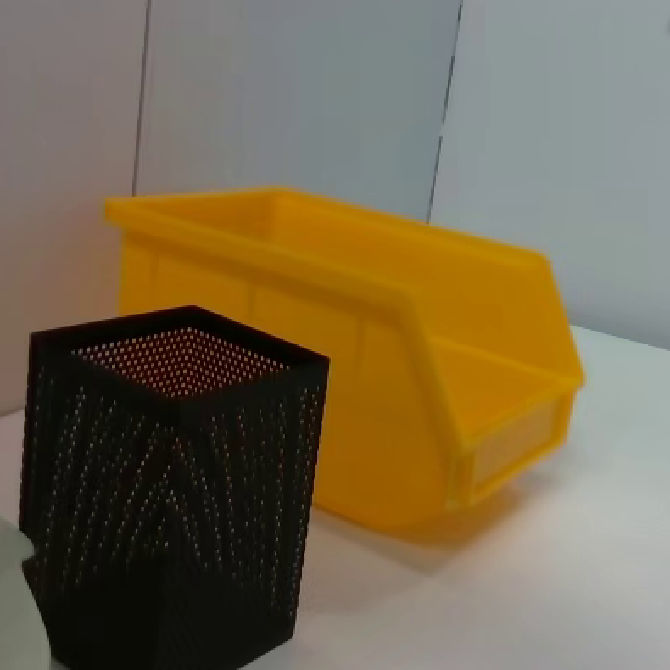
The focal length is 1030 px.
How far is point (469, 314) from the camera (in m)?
0.575
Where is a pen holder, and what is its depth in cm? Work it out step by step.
Location: (168, 492)
Edges: (20, 481), (311, 500)
Apparent span = √((311 − 20)² + (500 − 481)²) = 292 px
True span ≈ 9.8 cm
Depth = focal length × true span / apparent span = 1030 × 9.8 / 292 = 34.6 cm
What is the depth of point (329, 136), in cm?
77.6
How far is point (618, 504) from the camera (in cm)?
55.4
